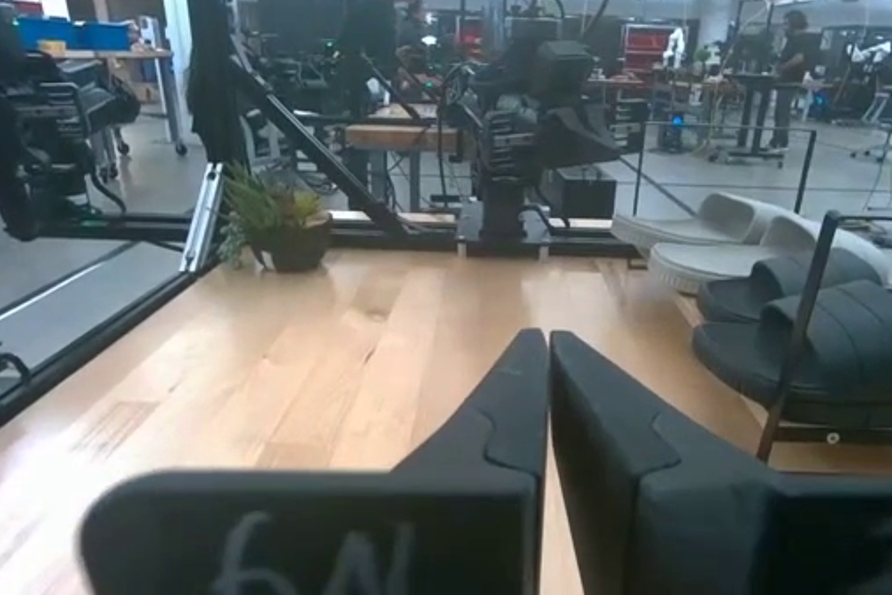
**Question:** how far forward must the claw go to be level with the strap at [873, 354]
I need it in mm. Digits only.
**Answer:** 201

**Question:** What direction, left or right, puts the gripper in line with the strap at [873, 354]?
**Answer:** right

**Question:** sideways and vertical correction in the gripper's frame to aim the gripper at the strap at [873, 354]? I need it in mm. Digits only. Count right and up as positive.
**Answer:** 215, -106

